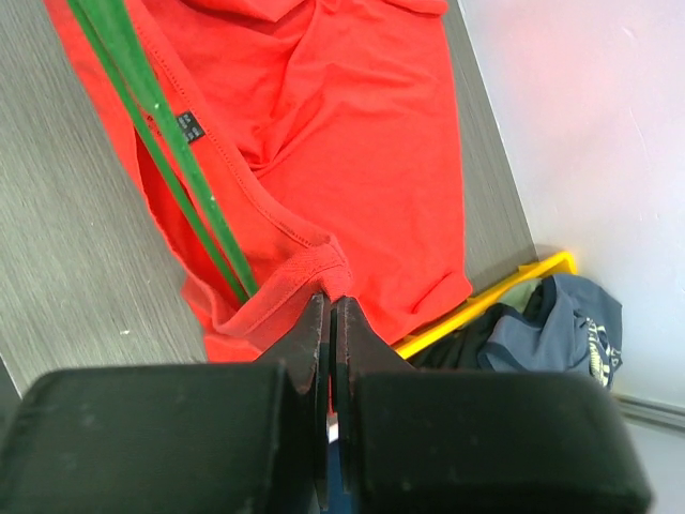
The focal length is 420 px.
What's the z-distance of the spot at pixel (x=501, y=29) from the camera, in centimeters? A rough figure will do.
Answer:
61
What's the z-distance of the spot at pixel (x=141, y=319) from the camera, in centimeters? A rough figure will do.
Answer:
42
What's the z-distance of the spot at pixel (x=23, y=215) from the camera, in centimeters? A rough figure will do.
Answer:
38
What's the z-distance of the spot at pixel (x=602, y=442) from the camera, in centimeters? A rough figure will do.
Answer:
3
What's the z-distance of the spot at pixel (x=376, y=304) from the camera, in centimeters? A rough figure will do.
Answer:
52
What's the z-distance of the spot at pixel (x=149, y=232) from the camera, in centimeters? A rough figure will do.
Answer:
43
